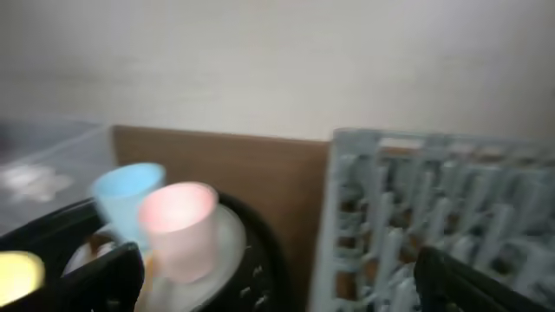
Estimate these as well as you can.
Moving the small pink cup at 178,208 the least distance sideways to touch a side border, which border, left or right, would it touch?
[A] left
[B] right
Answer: A
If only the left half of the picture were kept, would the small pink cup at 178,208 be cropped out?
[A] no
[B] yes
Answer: A
